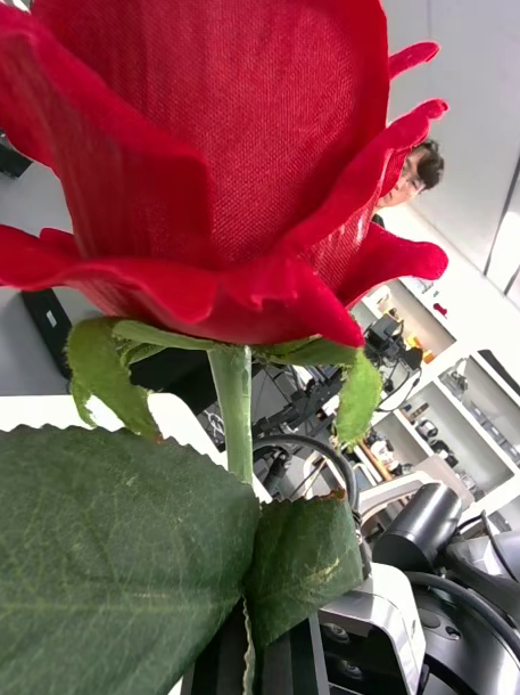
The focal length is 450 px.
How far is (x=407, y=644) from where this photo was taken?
147 mm

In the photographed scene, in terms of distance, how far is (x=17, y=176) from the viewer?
3.29m

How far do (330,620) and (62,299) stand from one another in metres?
2.29

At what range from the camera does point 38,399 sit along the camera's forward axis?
2.187 feet

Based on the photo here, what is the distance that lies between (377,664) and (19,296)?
2.49 meters

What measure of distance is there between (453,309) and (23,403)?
17.908ft

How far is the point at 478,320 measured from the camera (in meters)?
5.23

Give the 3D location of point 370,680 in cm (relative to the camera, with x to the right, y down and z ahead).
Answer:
(3.8, 11.5, 15.3)

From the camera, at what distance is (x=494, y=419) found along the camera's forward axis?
4875mm

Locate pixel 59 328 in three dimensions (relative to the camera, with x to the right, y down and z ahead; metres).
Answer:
(-0.953, -0.090, 2.114)

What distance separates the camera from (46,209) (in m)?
3.27

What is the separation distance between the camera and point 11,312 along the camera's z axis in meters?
2.12

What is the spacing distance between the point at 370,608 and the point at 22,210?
11.155ft

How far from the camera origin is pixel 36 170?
3685 mm

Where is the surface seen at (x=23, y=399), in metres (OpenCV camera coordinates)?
(-0.341, 0.075, 0.638)

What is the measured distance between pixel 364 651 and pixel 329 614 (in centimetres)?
1.8

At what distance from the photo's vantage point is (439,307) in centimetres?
542.0
